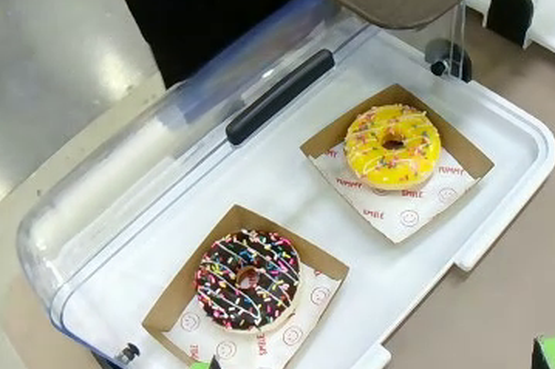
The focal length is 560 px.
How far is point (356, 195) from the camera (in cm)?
53.8
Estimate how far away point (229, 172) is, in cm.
56.4
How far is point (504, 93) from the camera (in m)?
0.606
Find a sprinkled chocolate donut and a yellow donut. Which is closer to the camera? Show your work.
Sprinkled chocolate donut: pixel (246, 280), depth ~ 46.6 cm
Yellow donut: pixel (391, 141), depth ~ 54.6 cm
Comparison: 46.6 < 54.6
Closer: sprinkled chocolate donut
